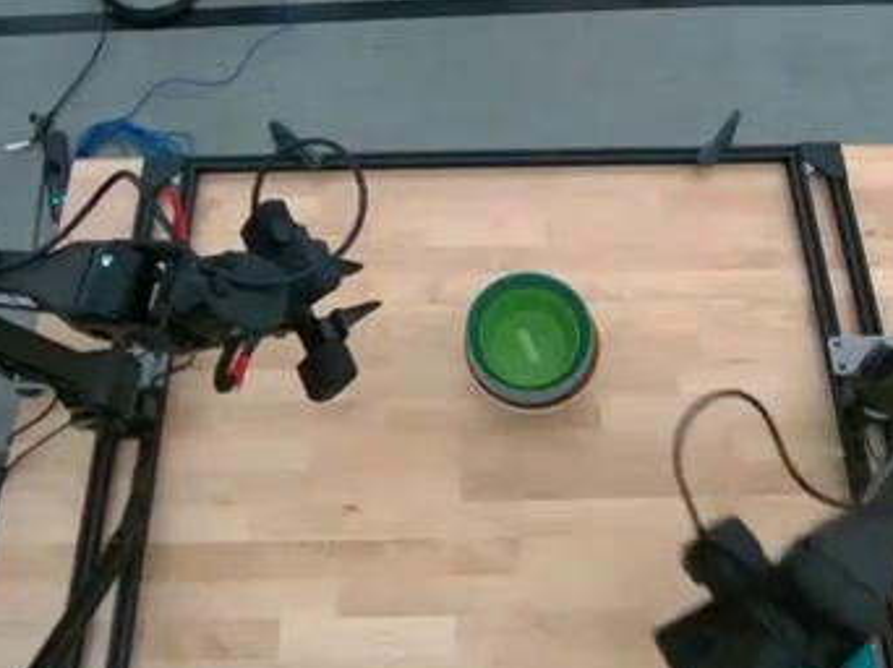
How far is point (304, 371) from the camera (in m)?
0.75
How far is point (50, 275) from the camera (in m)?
0.65
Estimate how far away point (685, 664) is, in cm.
71.3
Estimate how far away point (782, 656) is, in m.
0.61
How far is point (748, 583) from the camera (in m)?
0.70
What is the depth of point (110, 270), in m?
0.64
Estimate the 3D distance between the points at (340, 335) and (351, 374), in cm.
4.2
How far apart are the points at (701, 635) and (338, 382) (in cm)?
38.6
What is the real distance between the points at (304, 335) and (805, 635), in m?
0.47
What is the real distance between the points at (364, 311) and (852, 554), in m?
0.46
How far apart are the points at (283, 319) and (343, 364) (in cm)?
6.4
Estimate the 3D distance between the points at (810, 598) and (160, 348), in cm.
53.7
